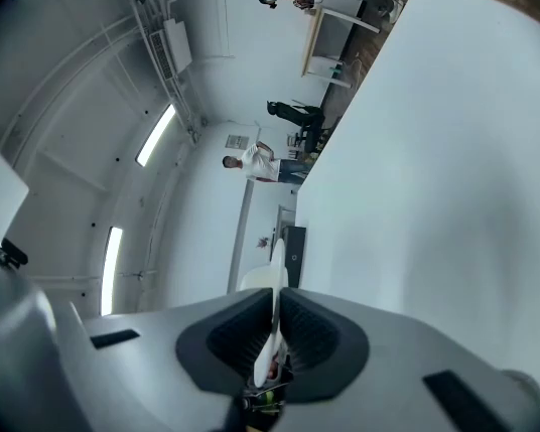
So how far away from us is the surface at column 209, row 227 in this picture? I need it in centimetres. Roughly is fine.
292
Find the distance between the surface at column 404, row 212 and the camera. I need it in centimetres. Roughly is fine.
15
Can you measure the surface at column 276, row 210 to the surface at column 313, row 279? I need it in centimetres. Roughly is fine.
279
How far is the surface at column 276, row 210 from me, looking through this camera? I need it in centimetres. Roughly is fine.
319
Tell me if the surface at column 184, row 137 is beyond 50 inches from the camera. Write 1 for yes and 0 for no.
1
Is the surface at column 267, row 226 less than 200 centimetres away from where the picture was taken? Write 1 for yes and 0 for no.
0
